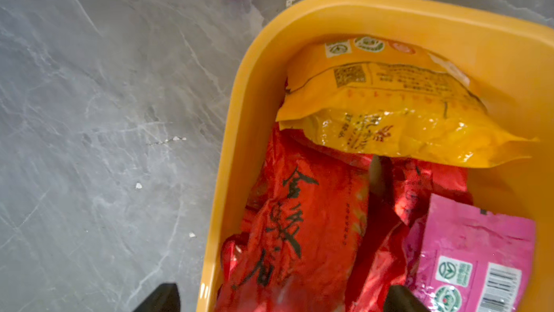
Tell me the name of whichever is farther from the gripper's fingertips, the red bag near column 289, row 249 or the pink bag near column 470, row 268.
pink bag
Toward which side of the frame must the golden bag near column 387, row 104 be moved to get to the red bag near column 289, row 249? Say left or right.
left
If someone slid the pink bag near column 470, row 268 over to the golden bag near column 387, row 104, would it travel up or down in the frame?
up
